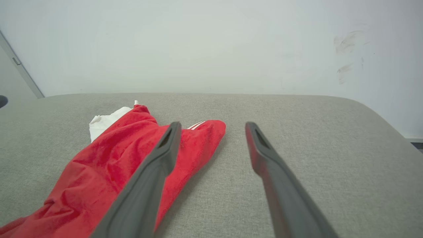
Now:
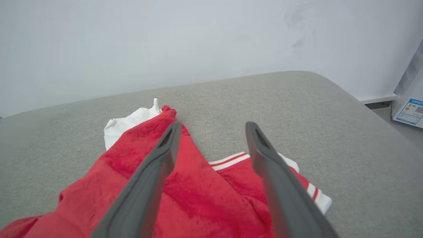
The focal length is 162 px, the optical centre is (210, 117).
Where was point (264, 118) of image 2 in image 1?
[311, 143]
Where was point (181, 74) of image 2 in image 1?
[218, 82]
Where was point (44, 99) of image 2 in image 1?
[86, 85]
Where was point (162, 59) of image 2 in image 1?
[203, 65]
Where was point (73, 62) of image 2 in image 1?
[120, 56]
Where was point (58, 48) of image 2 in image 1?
[110, 40]
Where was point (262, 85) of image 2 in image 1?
[307, 107]
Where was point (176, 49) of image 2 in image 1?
[219, 58]
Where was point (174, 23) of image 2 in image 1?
[222, 33]
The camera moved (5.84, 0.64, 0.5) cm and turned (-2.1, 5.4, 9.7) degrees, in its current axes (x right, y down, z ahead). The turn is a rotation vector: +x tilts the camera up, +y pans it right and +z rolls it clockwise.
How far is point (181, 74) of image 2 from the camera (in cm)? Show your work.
Match in image 1: (218, 82)
Lens distortion: small
Corrected for the turn = (218, 82) rotated by (2.1, -5.4, -9.7) degrees = (196, 76)
Shift in x = 196 − 181 = 15 px
Pixels from centre = 196 − 210 = -14 px
Depth = (focal length × move right − pixels from centre × move ahead) ÷ shift = (162 × 5.84 − (-14) × 0.5) ÷ 15 = (946.08 − (-7)) ÷ 15 = 953.08 ÷ 15 = 63.5 cm
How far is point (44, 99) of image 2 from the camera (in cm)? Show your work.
Match in image 1: (86, 85)
Lens distortion: too large to triangulate
Estimated depth ≈ 68.9 cm
